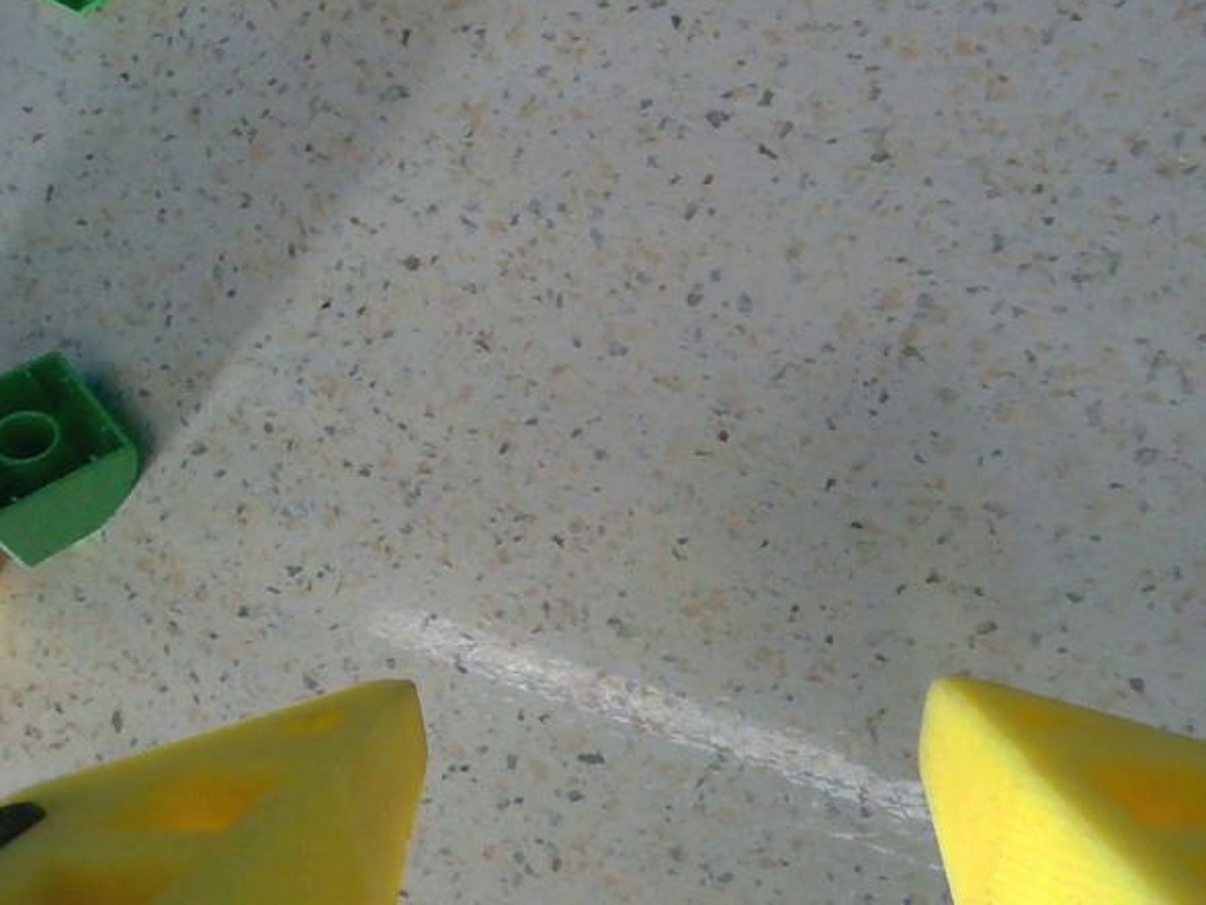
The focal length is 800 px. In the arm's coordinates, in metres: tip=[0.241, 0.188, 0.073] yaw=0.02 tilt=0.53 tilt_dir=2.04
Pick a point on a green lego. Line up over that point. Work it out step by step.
Green lego: pixel (66, 455)
Where the gripper would land: (750, 603)
Gap right in the picture ≈ -0.152 m
Gap up in the picture ≈ 0.030 m
Picture right, in the arm's axes = (cos(yaw), sin(yaw)) = (cos(0.02), sin(0.02)) = (1.000, 0.020)
Picture up, in the arm's axes = (-sin(yaw), cos(yaw)) = (-0.020, 1.000)
Move = gap right * picture right + gap up * picture up = -0.152 * (1.000, 0.020) + 0.030 * (-0.020, 1.000) = (-0.153, 0.027) m
Target = tip + move = (0.241, 0.188) + (-0.153, 0.027) = (0.088, 0.215) m
Length of the move = sqrt((-0.153)^2 + 0.027^2) = 0.155 m
Lined up already (within 0.02 m)? 0.155 >= 0.02, so no
